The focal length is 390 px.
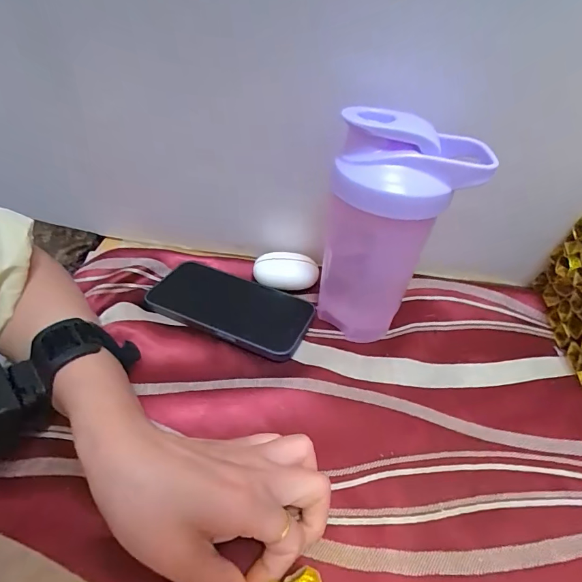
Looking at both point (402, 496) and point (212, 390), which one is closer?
point (402, 496)

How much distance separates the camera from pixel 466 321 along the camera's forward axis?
371 millimetres

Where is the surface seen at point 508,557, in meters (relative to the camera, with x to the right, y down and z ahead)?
(0.128, 0.156, 0.228)

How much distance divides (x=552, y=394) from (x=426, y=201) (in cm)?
20.5

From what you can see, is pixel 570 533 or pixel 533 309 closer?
pixel 570 533

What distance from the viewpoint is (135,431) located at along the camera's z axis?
0.214 metres

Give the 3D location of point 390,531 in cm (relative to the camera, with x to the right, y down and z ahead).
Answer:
(6.0, 14.4, 23.3)

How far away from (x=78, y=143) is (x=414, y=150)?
0.284 metres

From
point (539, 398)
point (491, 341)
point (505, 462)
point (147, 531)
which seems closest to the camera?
point (147, 531)

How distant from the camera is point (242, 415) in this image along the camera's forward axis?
0.916 feet

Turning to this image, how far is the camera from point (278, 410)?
28.4 centimetres

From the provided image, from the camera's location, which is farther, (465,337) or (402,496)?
(465,337)

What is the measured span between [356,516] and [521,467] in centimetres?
12.6

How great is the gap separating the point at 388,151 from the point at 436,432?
0.201m

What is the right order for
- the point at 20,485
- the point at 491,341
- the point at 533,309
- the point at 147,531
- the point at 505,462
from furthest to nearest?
the point at 533,309 > the point at 491,341 > the point at 505,462 > the point at 20,485 > the point at 147,531

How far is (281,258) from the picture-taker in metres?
0.382

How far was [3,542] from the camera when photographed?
0.211 m

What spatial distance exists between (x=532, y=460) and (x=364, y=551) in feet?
0.466

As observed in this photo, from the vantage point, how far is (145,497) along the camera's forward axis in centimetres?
18.9

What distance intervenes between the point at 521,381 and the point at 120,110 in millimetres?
388

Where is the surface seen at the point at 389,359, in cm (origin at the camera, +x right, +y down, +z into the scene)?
(8.4, 5.8, 33.0)

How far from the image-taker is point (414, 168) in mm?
251

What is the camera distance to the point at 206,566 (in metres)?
0.189
